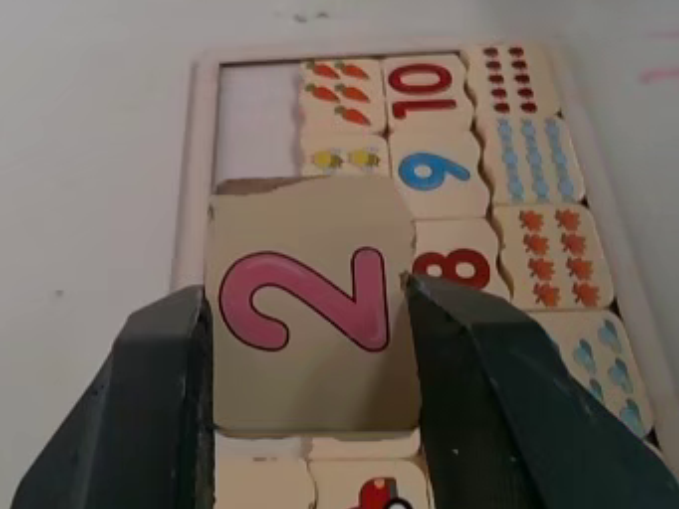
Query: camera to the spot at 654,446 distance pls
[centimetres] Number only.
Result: 20.1
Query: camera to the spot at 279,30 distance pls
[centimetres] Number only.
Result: 29.1
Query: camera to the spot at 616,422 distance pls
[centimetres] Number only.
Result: 7.1
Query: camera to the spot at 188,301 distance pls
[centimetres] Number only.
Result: 9.5
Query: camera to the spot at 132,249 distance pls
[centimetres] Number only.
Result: 23.2
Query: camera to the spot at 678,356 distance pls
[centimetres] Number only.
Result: 21.6
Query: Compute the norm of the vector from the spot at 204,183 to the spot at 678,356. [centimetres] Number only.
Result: 14.2
